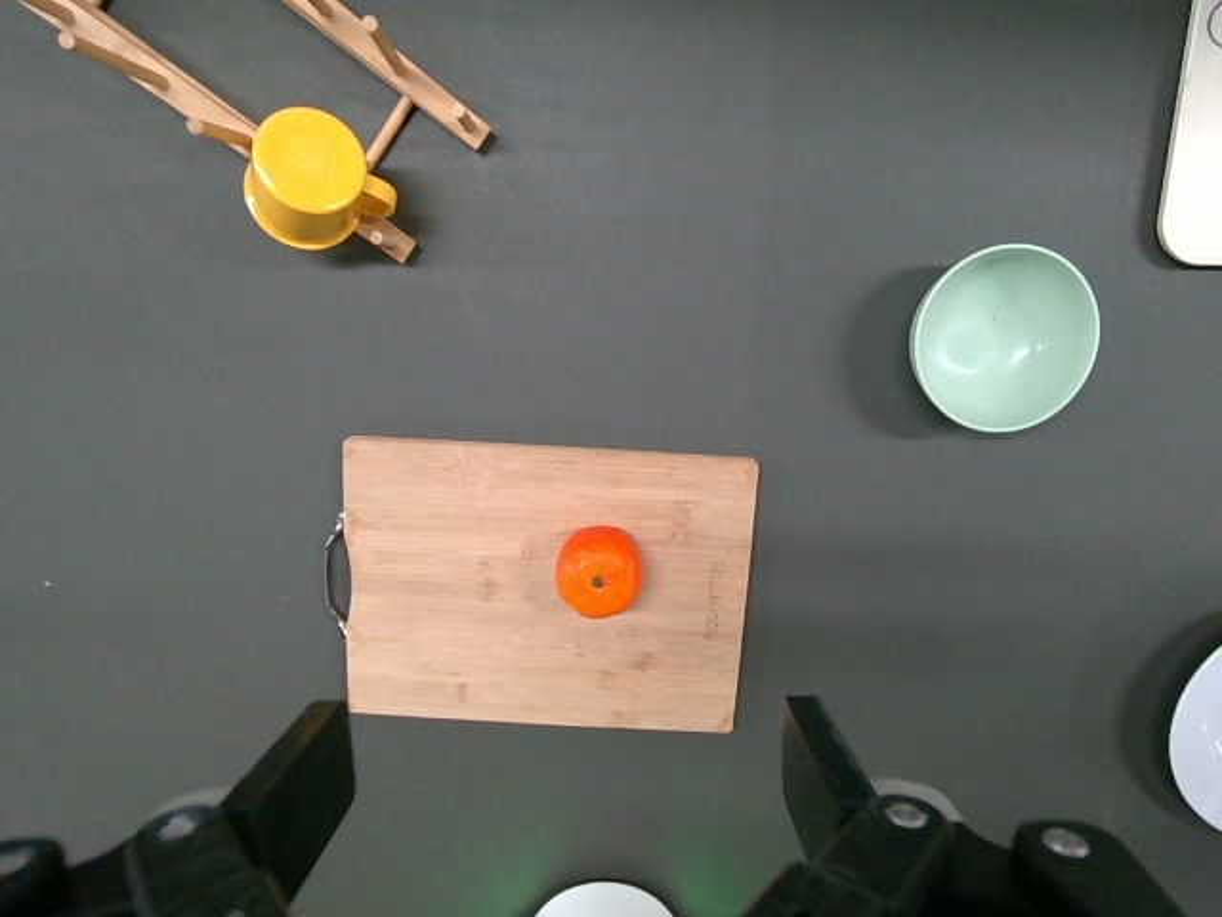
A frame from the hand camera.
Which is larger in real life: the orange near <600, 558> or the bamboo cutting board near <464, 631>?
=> The bamboo cutting board.
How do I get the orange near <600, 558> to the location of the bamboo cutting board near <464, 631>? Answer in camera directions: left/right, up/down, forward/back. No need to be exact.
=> 116 mm to the left; 70 mm down; 71 mm forward.
